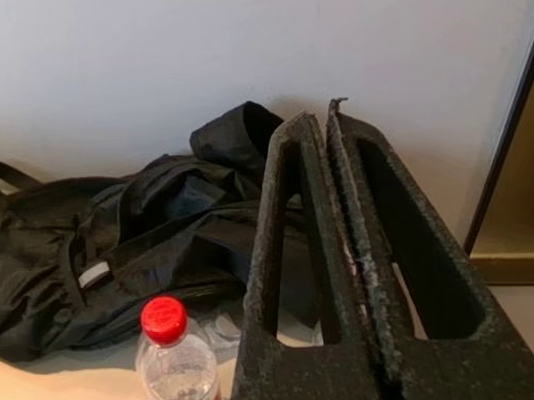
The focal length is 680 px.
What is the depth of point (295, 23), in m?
0.64
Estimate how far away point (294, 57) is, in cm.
67.1
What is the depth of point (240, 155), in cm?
66.3
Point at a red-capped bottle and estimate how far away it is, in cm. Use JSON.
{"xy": [180, 376], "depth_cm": 49.8}
